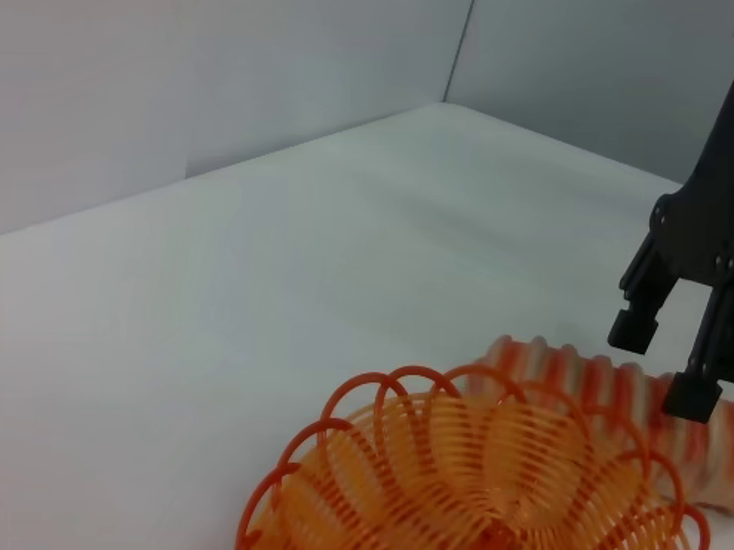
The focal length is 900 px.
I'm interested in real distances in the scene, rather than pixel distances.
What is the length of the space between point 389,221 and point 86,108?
20.7 cm

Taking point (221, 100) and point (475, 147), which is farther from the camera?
point (475, 147)

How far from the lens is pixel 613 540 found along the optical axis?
0.332m

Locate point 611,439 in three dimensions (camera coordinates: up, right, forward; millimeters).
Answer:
(-66, 98, 366)

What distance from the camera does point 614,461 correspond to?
35.0 cm

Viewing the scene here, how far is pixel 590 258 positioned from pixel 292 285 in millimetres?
225

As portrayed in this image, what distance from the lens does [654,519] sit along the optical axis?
1.071 ft

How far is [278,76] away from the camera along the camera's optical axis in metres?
0.623

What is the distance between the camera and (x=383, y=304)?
1.618 feet

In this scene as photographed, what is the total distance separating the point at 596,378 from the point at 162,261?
232mm

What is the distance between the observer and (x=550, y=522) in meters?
0.346

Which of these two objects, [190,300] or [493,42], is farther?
[493,42]

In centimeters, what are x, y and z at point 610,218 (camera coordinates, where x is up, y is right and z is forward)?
(4.2, 18.1, 68.6)

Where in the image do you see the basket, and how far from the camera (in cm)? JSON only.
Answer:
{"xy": [309, 464], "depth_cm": 30.6}

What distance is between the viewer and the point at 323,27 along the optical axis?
64.6 cm

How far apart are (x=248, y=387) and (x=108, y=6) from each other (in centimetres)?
21.5

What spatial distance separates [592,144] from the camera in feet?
2.760

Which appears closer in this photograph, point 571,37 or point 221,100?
point 221,100
